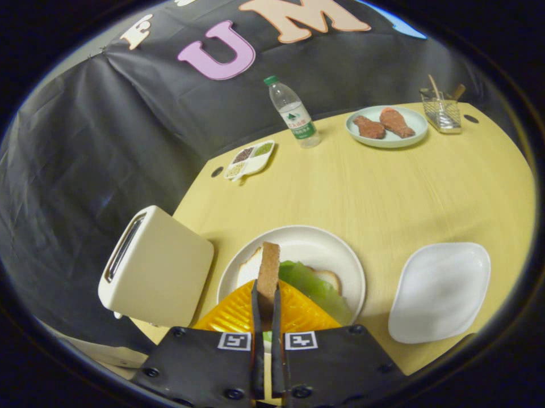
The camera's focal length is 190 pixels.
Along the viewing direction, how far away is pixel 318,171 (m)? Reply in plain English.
Roughly 0.378 meters.

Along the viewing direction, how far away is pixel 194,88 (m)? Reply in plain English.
Estimated at 0.578 meters.

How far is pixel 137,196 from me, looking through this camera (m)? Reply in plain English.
0.678 meters, roughly.

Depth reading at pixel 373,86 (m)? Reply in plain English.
Maybe 0.443 meters.

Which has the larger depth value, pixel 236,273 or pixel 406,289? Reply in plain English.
The farther one is pixel 236,273.

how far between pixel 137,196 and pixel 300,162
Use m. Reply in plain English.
approx 0.718 meters

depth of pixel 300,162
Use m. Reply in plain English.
It's about 0.431 meters away.

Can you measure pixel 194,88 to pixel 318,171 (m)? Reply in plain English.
Estimated: 0.667 meters.

